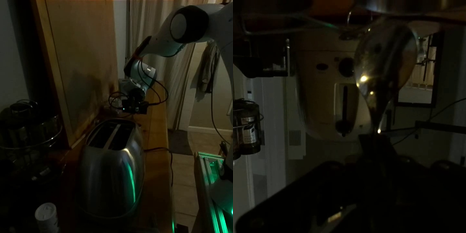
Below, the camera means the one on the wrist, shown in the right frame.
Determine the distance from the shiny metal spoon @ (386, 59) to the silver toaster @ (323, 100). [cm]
I'd say 21.5 centimeters.
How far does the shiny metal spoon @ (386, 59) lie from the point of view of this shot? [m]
Looks like 0.129 meters.
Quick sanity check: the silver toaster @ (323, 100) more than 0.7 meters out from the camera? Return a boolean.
False
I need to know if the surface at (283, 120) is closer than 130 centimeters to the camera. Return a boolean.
False
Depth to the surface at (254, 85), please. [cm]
Somewhere near 166.3 centimeters.
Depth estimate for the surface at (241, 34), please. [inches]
Looks like 6.7 inches.
